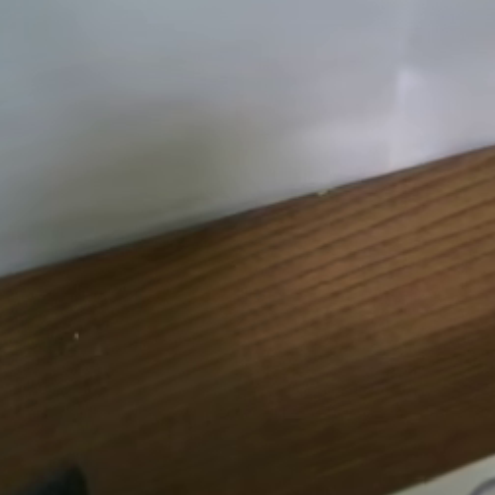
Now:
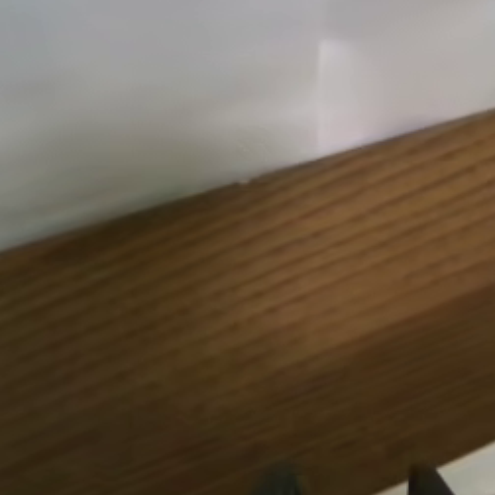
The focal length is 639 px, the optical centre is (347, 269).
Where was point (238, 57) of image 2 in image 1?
[329, 88]
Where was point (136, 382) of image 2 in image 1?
[230, 368]
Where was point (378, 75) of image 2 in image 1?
[448, 102]
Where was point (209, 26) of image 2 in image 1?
[308, 63]
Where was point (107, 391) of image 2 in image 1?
[205, 375]
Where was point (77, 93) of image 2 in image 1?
[193, 117]
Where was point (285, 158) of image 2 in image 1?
[360, 172]
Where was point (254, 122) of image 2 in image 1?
[336, 142]
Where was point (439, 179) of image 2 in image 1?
out of view
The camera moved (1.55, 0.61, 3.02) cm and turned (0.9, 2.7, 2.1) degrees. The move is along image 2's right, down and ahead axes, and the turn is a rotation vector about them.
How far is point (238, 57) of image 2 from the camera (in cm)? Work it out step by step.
In image 1: (329, 88)
Lens distortion: small
With the camera's turn undone = (329, 88) rotated by (-0.9, -2.7, -2.1) degrees = (293, 100)
Disparity in x = 293 - 238 = 55 px
Pixels from centre = 293 - 347 = -54 px
Depth = (focal length * move right - pixels from centre * move ahead) / disparity = (639 * 1.55 - (-54) * 3.02) / 55 = (990.45 - (-163.08)) / 55 = 1153.53 / 55 = 21.0 cm
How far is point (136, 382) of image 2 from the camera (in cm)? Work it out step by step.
In image 1: (230, 368)
Lens distortion: small
With the camera's turn undone = (230, 368) rotated by (-0.9, -2.7, -2.1) degrees = (202, 384)
Disparity in x = 202 - 136 = 66 px
Pixels from centre = 202 - 347 = -145 px
Depth = (focal length * move right - pixels from centre * move ahead) / disparity = (639 * 1.55 - (-145) * 3.02) / 66 = (990.45 - (-437.9)) / 66 = 1428.35 / 66 = 21.6 cm
